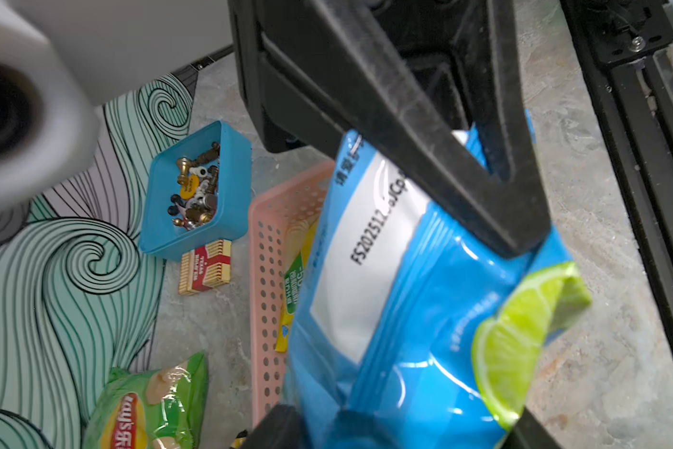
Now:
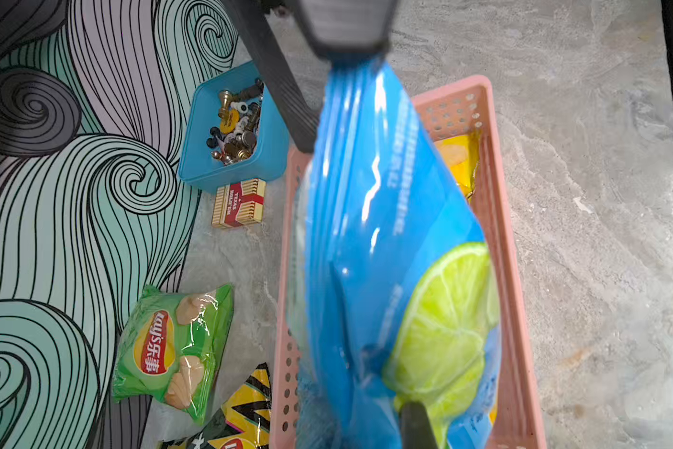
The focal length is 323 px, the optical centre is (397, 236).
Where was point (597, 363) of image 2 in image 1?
[572, 368]
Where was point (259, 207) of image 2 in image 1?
[226, 268]
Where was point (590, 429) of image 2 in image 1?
[576, 437]
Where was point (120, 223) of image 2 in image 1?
[80, 307]
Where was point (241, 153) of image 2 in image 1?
[204, 216]
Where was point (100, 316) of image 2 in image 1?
[62, 412]
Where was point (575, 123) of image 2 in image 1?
hidden
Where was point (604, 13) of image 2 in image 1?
[524, 46]
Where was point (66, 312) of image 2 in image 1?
[22, 414]
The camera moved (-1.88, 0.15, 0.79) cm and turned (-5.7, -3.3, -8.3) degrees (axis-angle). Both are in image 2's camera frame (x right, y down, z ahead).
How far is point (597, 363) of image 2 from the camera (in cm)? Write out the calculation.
Same point in image 1: (572, 368)
Lens distortion: small, but non-square pixels can throw off triangulation
Depth by eye ≈ 29.5 cm
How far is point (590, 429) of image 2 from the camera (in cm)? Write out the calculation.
Same point in image 1: (576, 437)
Lens distortion: small, but non-square pixels can throw off triangulation
Depth by eye ≈ 28.5 cm
